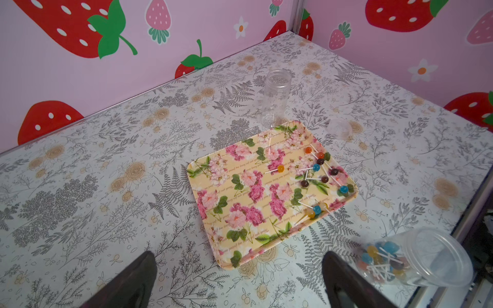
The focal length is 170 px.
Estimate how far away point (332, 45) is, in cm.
66.4
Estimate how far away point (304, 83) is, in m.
0.521
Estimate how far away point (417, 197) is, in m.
0.336
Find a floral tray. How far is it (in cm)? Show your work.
Position in the image: (240, 192)
Edges: (202, 221), (326, 150)
Apparent size = sqrt((326 - 202)**2 + (221 - 150)**2) = 143 px
Physical size ~ 29.3 cm
Distance = focal length * physical size / apparent size = 170 * 29.3 / 143 = 34.8 cm
